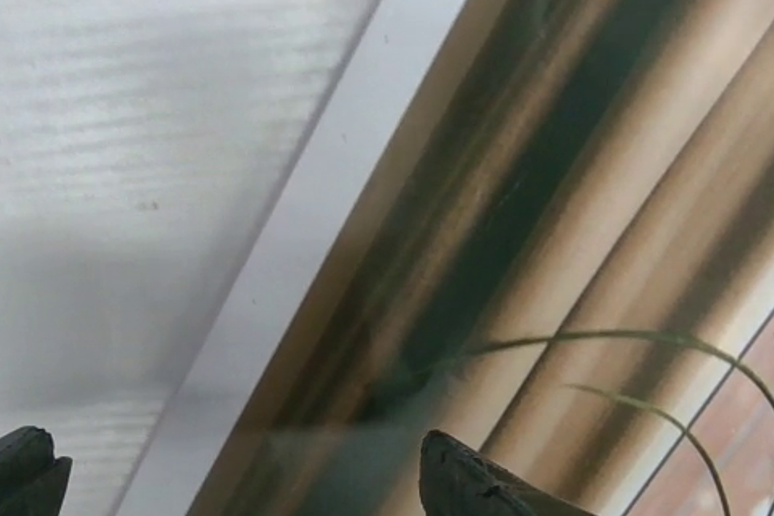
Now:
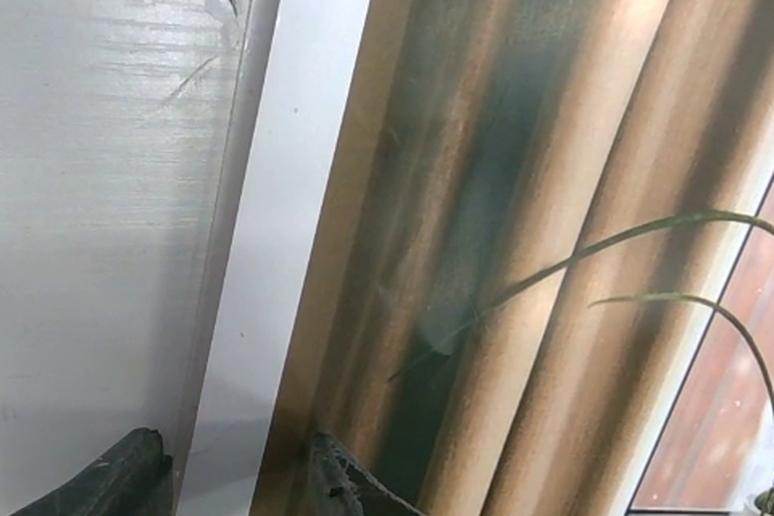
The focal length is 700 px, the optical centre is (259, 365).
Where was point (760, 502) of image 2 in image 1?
out of view
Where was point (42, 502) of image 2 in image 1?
on the gripper
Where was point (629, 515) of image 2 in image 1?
out of view
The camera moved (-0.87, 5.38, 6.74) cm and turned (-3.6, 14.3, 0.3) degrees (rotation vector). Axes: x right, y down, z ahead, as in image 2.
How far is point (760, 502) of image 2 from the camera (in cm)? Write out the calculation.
Match in image 1: out of view, so can't triangulate
Estimated depth ~ 21.3 cm
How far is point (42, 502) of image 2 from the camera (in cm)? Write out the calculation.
Match in image 1: it moves with the camera, so can't triangulate
Estimated depth ~ 10.0 cm
